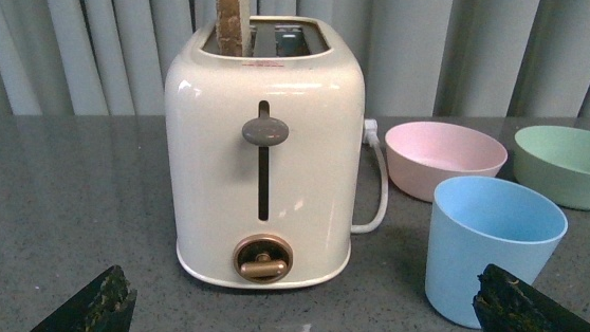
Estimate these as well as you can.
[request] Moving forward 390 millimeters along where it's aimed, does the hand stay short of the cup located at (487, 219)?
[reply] No
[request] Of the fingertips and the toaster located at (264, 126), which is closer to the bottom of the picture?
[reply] The fingertips are closer to the bottom edge than the toaster located at (264, 126).
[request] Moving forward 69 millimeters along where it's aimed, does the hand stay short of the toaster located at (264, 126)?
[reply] Yes
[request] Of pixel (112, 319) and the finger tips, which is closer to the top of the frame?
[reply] The finger tips are nearer the top of the frame than pixel (112, 319).
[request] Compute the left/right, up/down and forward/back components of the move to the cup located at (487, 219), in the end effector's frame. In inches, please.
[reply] Using the gripper's own axes, the move from the fingertips to the cup located at (487, 219) is 6.2 inches to the right, 4.1 inches down and 6.7 inches forward.
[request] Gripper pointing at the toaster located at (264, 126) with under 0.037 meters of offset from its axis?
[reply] Yes
